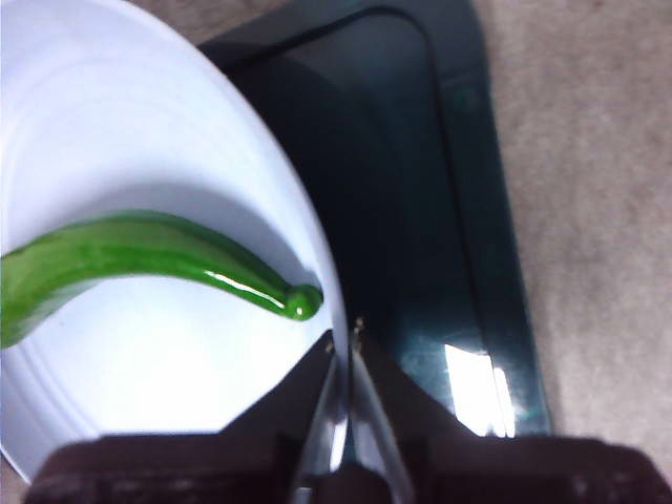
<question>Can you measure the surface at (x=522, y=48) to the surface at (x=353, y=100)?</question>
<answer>4.7 centimetres</answer>
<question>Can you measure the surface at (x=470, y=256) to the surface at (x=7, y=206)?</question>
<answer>17.8 centimetres</answer>
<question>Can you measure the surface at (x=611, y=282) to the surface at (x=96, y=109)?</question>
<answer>16.6 centimetres</answer>
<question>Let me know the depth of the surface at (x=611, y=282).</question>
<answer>12.4 centimetres</answer>
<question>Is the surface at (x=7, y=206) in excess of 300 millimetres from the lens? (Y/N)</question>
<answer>N</answer>
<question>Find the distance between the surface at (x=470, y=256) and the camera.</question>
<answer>13.3 centimetres</answer>
